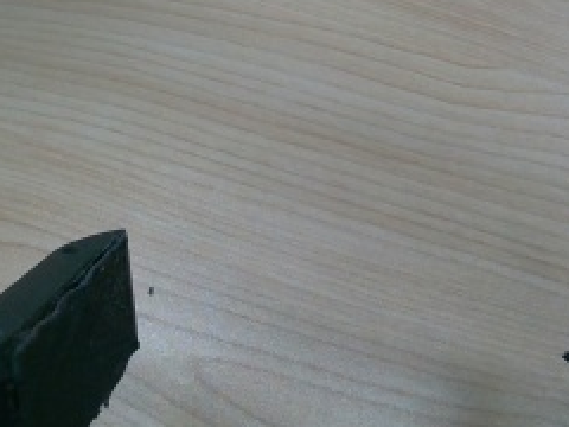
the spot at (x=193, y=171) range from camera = 157 millimeters
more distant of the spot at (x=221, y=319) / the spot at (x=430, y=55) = The spot at (x=430, y=55)
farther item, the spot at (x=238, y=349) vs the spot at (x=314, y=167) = The spot at (x=314, y=167)
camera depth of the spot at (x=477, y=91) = 170 millimeters
